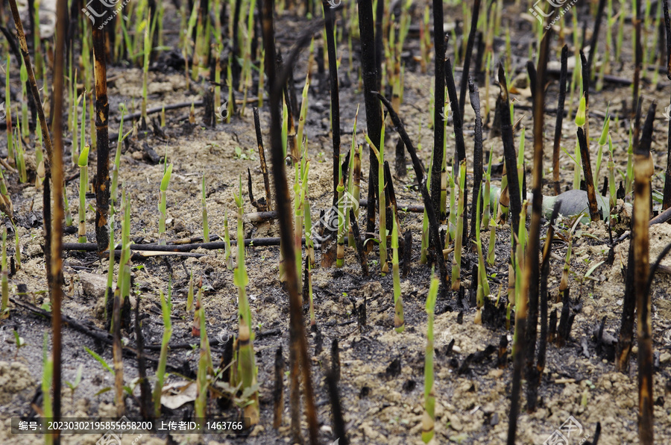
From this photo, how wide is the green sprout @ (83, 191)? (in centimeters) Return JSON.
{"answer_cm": 1.0}
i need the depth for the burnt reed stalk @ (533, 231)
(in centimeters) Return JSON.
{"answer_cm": 86.4}
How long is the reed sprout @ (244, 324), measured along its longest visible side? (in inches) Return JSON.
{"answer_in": 10.4}
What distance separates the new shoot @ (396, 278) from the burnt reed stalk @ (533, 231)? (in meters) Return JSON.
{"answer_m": 0.244}
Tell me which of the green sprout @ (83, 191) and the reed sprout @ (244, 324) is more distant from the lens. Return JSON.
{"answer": "green sprout"}
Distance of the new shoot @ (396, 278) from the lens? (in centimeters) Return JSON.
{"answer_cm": 106.7}
